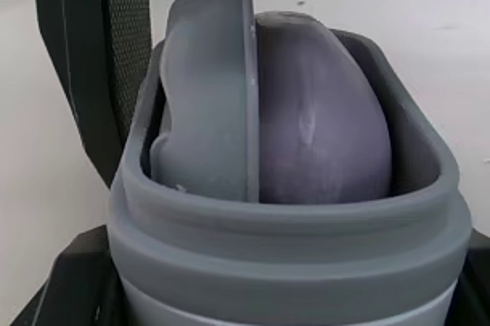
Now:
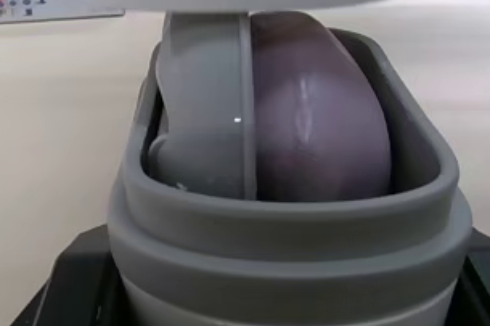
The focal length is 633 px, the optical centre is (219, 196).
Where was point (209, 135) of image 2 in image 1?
moved
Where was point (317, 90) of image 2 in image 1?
moved
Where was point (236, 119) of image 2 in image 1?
moved
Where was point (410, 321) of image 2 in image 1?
on the gripper
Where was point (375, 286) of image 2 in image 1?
on the gripper
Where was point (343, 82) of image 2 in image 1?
on the gripper
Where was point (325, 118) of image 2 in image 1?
moved
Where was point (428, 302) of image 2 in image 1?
on the gripper
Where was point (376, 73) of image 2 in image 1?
on the gripper
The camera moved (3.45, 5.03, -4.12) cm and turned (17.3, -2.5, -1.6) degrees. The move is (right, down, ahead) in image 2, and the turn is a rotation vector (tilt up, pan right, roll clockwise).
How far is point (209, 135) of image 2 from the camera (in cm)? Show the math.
In image 1: it moved, so can't triangulate
Estimated depth ~ 6.9 cm
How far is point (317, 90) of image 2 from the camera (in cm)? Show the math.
In image 1: it moved, so can't triangulate
Estimated depth ~ 7.2 cm
